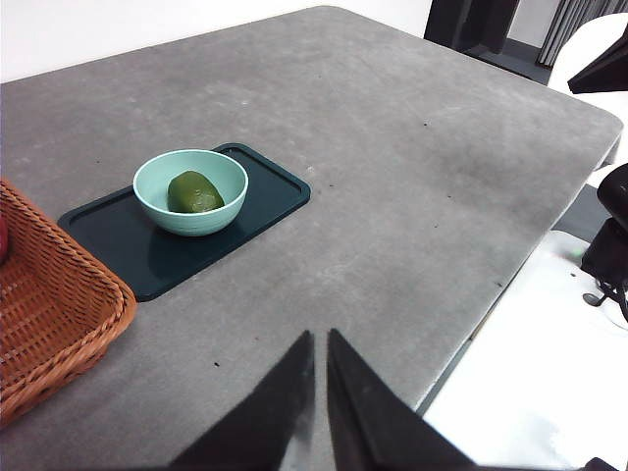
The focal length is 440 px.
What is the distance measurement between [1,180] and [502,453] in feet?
1.75

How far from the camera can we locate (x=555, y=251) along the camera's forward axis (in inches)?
21.94

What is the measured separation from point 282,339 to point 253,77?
1.901ft

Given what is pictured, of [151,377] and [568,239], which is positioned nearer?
[151,377]

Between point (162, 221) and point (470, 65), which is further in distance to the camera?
point (470, 65)

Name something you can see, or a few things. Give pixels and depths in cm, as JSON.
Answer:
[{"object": "dark tray", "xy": [128, 245], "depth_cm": 48.8}, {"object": "wicker basket", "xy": [49, 314], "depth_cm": 40.4}, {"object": "olive-green avocado", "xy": [195, 192], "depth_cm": 49.4}]

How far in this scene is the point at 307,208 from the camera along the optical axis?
0.57 metres

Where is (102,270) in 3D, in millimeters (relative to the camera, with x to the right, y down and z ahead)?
(-187, 29, 382)

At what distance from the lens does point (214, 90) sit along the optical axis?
0.78 metres

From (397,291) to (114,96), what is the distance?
0.56 metres

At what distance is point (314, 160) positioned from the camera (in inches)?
25.75

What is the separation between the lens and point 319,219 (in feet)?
1.83

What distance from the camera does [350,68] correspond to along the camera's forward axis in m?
0.91

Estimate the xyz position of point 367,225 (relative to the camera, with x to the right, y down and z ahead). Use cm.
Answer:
(5.8, -1.4, 55.8)

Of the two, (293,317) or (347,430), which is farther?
(293,317)

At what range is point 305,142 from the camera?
2.251 feet

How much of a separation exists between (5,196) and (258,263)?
25.5 centimetres

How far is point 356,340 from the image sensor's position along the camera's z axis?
0.43 meters
